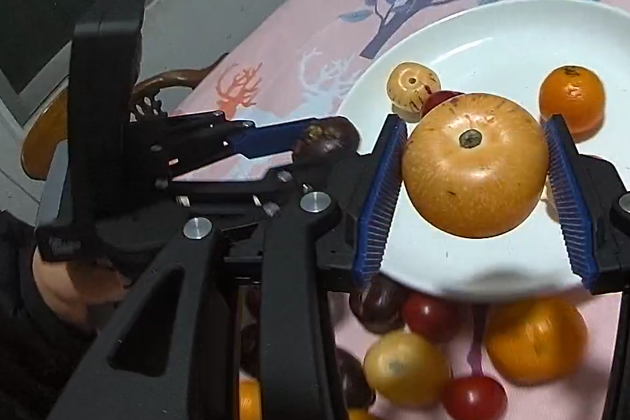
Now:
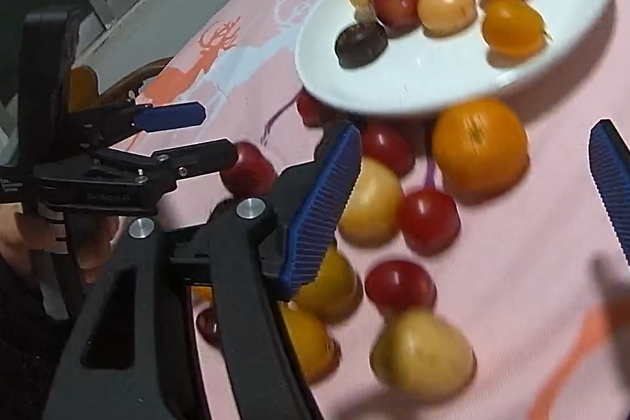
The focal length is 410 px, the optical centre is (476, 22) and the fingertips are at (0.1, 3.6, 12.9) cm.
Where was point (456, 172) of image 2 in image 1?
[510, 370]
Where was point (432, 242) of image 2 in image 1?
out of view
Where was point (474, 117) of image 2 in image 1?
[537, 328]
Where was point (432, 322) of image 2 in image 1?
out of view
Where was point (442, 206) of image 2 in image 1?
[490, 391]
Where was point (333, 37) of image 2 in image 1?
[367, 138]
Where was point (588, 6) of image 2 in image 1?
out of view
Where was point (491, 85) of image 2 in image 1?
[556, 282]
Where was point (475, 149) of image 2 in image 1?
[535, 360]
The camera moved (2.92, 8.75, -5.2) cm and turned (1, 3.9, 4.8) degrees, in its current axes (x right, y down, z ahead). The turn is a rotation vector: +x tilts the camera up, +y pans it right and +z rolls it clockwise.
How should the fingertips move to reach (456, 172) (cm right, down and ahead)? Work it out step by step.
In image 1: (510, 370)
Lens distortion: too large to triangulate
Depth by eye ≈ 18.5 cm
Right of the camera ≈ -1.0 cm
Down from the camera ≈ 7.1 cm
From the fingertips = (right, down, depth) - fingertips = (-1.0, 7.1, 18.5) - (0.1, 3.6, 12.9) = (-1.1, 3.5, 5.6) cm
Would closing now pinch that exact spot? no
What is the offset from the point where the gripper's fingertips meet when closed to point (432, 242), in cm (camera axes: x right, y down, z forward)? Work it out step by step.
In image 1: out of view, so can't triangulate
Depth by eye ≈ 16.9 cm
Right of the camera ≈ -2.0 cm
Down from the camera ≈ 10.2 cm
From the fingertips = (right, down, depth) - fingertips = (-2.0, 10.2, 16.9) - (0.1, 3.6, 12.9) = (-2.1, 6.6, 4.0) cm
Would closing now pinch that exact spot? no
